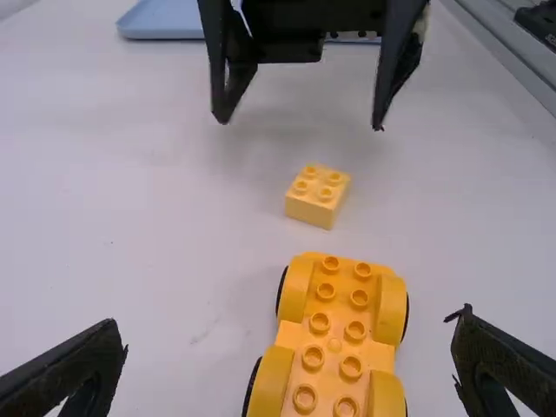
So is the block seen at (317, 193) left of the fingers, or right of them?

right

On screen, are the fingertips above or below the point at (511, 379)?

above

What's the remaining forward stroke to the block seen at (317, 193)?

5.0 in

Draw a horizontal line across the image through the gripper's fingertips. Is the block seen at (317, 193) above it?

yes

